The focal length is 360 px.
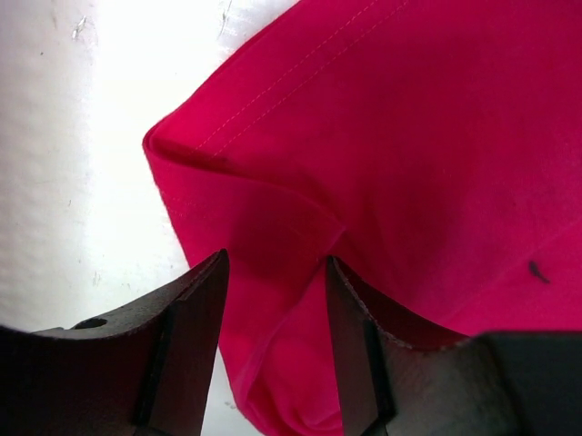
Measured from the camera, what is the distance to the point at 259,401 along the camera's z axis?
19.7 centimetres

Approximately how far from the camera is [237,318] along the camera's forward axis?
17.3 cm

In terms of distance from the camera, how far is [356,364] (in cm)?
7.9

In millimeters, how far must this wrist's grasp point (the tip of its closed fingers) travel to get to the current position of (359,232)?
38

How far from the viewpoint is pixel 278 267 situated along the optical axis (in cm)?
16.0

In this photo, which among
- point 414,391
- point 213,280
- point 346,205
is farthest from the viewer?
point 346,205

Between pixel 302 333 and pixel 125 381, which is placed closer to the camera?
pixel 125 381

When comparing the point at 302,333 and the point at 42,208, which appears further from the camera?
the point at 302,333

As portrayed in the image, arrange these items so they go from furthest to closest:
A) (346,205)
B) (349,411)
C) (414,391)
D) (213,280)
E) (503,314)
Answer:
(503,314)
(346,205)
(213,280)
(349,411)
(414,391)

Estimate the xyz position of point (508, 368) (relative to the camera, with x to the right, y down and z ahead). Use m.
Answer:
(0.019, 0.013, 0.031)

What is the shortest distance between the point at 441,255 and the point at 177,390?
114mm

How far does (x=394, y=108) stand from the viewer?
0.427 ft

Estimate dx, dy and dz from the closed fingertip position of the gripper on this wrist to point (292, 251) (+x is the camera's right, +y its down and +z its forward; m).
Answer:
(0.007, -0.004, 0.007)

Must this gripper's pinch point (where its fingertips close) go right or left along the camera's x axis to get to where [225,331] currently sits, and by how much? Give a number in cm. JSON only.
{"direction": "left", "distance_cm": 2.6}

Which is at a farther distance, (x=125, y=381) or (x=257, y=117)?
(x=257, y=117)

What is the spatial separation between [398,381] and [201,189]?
0.110 m

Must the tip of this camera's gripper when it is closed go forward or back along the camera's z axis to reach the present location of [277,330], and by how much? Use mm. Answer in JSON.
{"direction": "forward", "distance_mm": 29}

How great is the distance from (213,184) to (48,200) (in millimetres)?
76

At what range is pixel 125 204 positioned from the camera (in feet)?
0.507

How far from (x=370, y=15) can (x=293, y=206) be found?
0.074 m

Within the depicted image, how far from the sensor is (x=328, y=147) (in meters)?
0.138

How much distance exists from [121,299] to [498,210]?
0.180 m

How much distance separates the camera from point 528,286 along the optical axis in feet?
0.561

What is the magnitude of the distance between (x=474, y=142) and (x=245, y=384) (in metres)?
0.157

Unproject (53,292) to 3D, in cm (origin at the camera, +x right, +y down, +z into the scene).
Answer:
(-12.1, 3.7, 18.0)

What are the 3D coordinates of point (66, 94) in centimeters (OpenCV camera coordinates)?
(-8.3, -4.7, 13.2)

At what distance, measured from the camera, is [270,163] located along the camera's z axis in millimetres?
141
